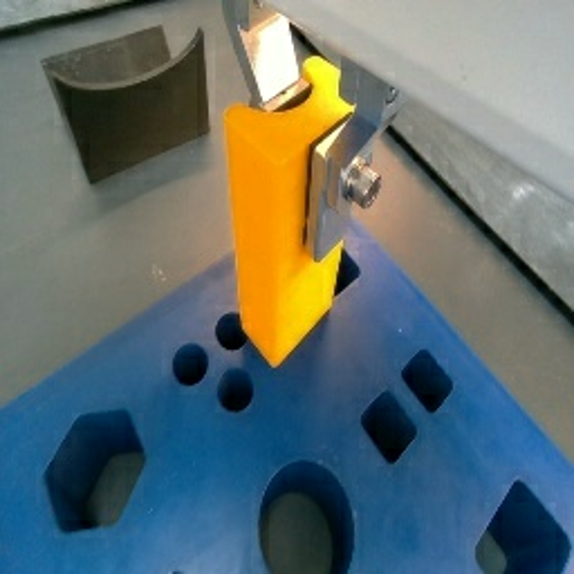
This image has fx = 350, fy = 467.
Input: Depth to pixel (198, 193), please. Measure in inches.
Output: 12.3in
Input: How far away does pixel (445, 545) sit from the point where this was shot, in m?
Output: 0.155m
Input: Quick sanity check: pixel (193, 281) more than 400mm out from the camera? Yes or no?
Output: no
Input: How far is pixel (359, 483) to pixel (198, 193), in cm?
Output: 22.8cm
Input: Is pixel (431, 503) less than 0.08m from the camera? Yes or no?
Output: no
